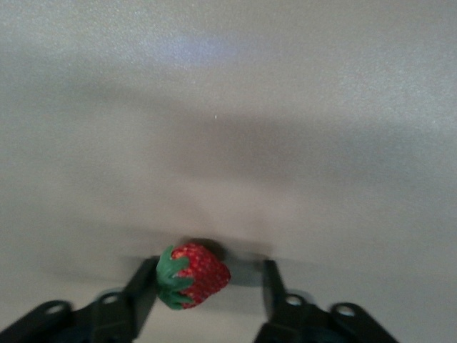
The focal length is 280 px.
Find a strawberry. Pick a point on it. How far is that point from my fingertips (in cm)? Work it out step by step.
Where the fingertips would meet: at (212, 273), depth ≈ 16.4 cm
Strawberry: at (191, 274), depth ≈ 12.7 cm
Ahead = object depth - fingertip depth = 12.7 - 16.4 = -3.7 cm
Right of the fingertips ≈ -0.7 cm
Down from the fingertips ≈ -1.3 cm
Straight-line distance = sqrt(ahead^2 + right^2 + down^2) = sqrt((-3.7)^2 + (-0.7)^2 + (-1.3)^2) = 4.0 cm
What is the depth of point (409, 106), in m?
0.128
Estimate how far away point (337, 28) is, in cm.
11.8
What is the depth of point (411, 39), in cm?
12.0
